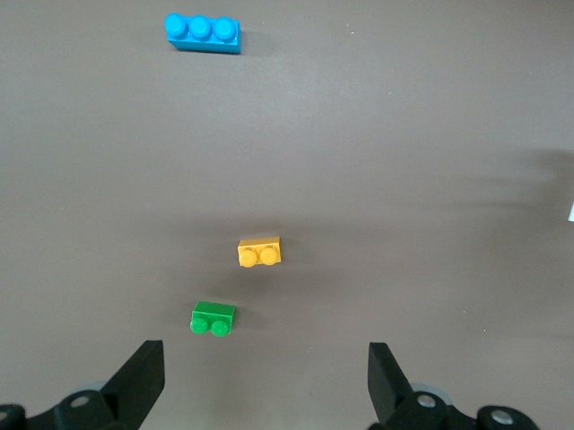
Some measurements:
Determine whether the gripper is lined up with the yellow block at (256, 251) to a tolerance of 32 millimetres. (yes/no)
No
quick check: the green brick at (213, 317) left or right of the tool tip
left
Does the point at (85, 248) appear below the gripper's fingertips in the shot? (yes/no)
No
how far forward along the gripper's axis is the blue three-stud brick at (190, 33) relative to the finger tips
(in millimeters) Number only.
316
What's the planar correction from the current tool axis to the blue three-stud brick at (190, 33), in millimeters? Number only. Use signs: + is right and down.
[-121, -280]
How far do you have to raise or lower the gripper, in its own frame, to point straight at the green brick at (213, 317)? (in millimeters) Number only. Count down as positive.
121
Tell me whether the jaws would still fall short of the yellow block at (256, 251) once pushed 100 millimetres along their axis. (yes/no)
Yes
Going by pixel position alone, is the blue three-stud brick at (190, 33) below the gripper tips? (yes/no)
No
